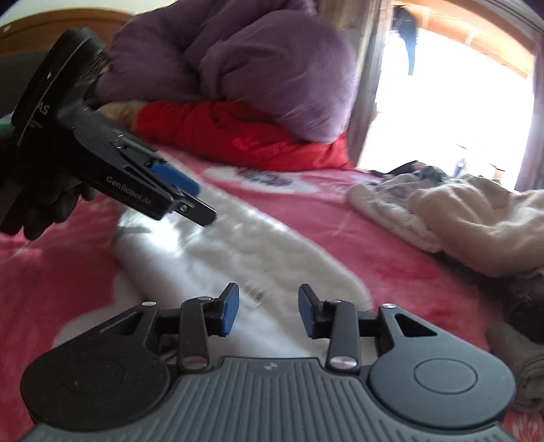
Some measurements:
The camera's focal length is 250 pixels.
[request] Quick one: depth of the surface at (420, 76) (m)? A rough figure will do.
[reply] 2.30 m
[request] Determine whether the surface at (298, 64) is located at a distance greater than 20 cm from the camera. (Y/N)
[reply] Y
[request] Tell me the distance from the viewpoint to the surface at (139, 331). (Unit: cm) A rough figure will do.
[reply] 7 cm
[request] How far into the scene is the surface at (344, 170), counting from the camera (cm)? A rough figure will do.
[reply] 83 cm
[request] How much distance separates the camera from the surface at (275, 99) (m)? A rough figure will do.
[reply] 0.53 m
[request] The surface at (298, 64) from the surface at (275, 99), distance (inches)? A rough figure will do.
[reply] 4 in
